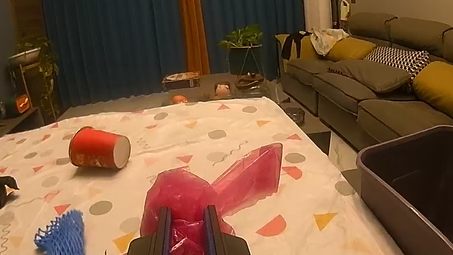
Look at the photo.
the red paper cup, width
[cm] Round it.
6 cm
distance from camera to the red paper cup in cm? Round it.
40 cm
distance camera the pink plastic bag
[cm] Round it.
14 cm
